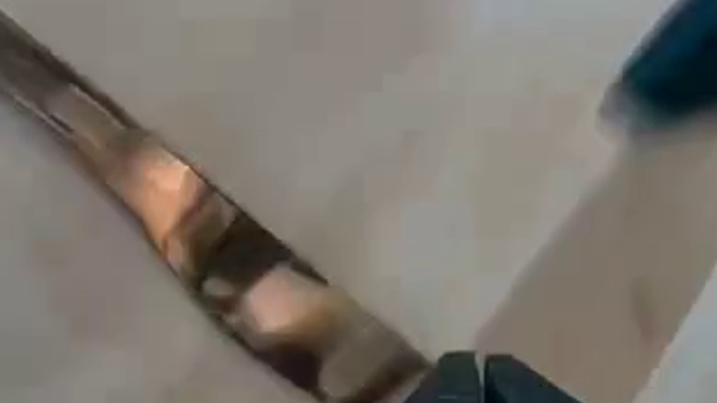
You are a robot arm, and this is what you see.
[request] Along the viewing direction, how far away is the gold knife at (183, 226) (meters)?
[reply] The gold knife at (183, 226) sits 0.140m from the camera.
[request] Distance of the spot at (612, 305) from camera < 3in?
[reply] Nope.
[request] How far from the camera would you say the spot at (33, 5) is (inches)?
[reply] In this image, the depth of the spot at (33, 5) is roughly 5.4in.
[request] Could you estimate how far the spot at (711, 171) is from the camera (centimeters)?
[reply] In this image, the depth of the spot at (711, 171) is roughly 20.9cm.
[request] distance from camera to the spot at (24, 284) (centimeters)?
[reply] The depth of the spot at (24, 284) is 12.6cm.
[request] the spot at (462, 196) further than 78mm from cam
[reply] Yep.
